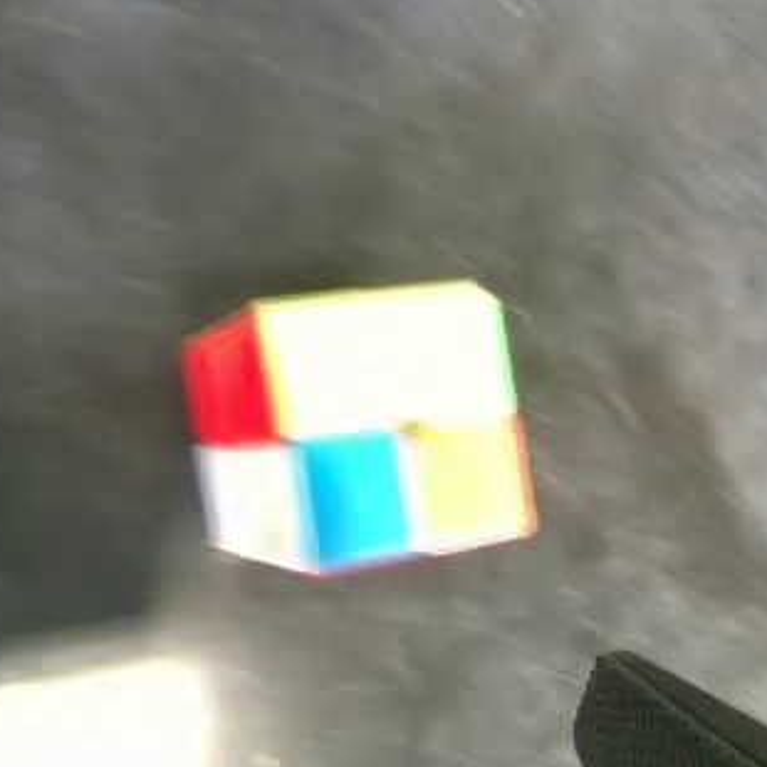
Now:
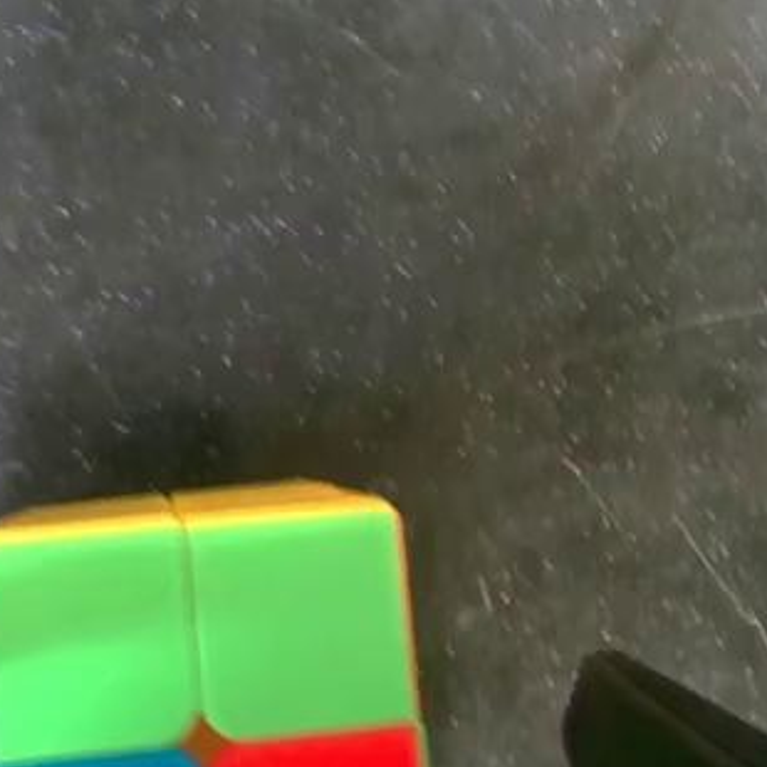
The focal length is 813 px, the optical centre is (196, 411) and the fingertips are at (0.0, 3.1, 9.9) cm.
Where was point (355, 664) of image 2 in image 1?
[481, 378]
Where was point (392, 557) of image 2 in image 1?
[495, 316]
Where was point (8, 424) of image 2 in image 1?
[176, 289]
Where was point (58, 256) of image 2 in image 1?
[200, 172]
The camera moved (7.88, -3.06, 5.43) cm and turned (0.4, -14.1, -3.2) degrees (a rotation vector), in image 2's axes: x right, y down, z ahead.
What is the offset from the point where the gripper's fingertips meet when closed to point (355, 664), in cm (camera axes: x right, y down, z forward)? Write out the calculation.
Match in image 1: (481, 378)
Lens distortion: small
Corrected for the turn = (481, 378) rotated by (-0.4, 14.1, 3.2) degrees = (734, 404)
Disparity in x = 734 - 355 = 379 px
Pixels from centre = 734 - 196 = 538 px
Depth = (focal length * move right - pixels from centre * move ahead) / disparity = (813 * 7.88 - 538 * 5.43) / 379 = (6406.44 - 2921.34) / 379 = 3485.1 / 379 = 9.2 cm
Right of the camera = (x - centre x) * depth / focal length = (355 - 196) * 9.2 / 813 = 1.8 cm
Down from the camera = (y - centre y) * depth / focal length = (664 - 411) * 9.2 / 813 = 2.9 cm
From the fingertips = (right, down, depth) - fingertips = (1.8, 2.9, 9.2) - (0.0, 3.1, 9.9) = (1.8, -0.2, -0.7) cm
Between the fingers? yes
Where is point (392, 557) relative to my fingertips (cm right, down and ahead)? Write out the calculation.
Match in image 1: (495, 316)
Lens distortion: small
Corrected for the turn = (495, 316) rotated by (-0.4, 14.1, 3.2) degrees = (756, 334)
Disparity in x = 756 - 392 = 364 px
Pixels from centre = 756 - 196 = 560 px
Depth = (focal length * move right - pixels from centre * move ahead) / disparity = (813 * 7.88 - 560 * 5.43) / 364 = (6406.44 - 3040.8) / 364 = 3365.64 / 364 = 9.2 cm
Right of the camera = (x - centre x) * depth / focal length = (392 - 196) * 9.2 / 813 = 2.2 cm
Down from the camera = (y - centre y) * depth / focal length = (557 - 411) * 9.2 / 813 = 1.7 cm
From the fingertips = (right, down, depth) - fingertips = (2.2, 1.7, 9.2) - (0.0, 3.1, 9.9) = (2.2, -1.4, -0.7) cm
Between the fingers? maybe
